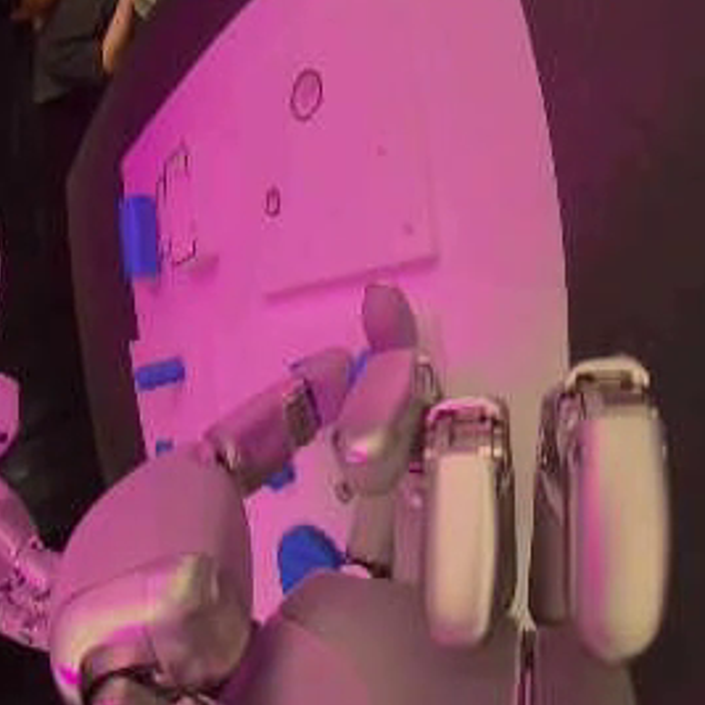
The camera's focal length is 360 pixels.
* **distance from camera to the spot at pixel x=291, y=516:** 0.227 meters.
* **the spot at pixel x=75, y=19 range from camera:** 0.746 meters.
* **camera range to the spot at pixel x=9, y=278:** 0.731 meters.
* **the spot at pixel x=104, y=172 depth beyond the spot at pixel x=241, y=67:** 0.179 meters.
* **the spot at pixel x=191, y=323/the spot at pixel x=436, y=104 farther from lens:** The spot at pixel x=191, y=323.
* **the spot at pixel x=75, y=19 to the spot at pixel x=291, y=516 dist:** 1.370 meters.
* **point-to-point distance the spot at pixel x=9, y=278–the spot at pixel x=191, y=323:** 0.987 meters.
* **the spot at pixel x=104, y=172 to the spot at pixel x=436, y=104 dist:** 0.447 meters.
